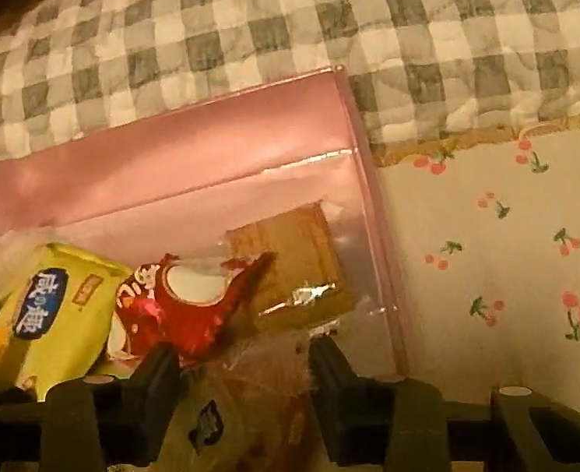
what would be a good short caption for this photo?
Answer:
wrapped snacks in a pink box
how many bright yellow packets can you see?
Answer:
there's one bright yellow packet.
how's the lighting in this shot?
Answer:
dim and warm, yellowish
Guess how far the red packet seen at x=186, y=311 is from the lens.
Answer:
about 7.0 inches
